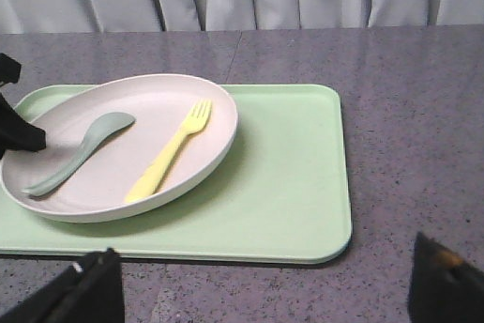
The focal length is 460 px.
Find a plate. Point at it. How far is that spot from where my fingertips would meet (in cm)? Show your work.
Where the fingertips would meet: pixel (265, 281), depth ≈ 11.7 cm
Plate: pixel (159, 99), depth ≈ 52.6 cm
Ahead = object depth − fingertip depth = 52.6 − 11.7 = 40.9 cm
Right of the fingertips ≈ -11.0 cm
Down from the fingertips ≈ -9.4 cm
Straight-line distance = √(ahead² + right² + down²) = √(40.9² + (-11.0)² + (-9.4)²) = 43.4 cm
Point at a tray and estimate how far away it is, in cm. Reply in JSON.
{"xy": [272, 205], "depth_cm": 39.6}
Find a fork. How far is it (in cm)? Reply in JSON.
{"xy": [195, 122], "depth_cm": 49.3}
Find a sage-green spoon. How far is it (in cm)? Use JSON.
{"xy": [112, 122], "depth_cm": 48.5}
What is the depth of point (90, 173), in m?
0.442
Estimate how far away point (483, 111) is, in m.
0.497
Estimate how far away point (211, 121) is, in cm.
48.8
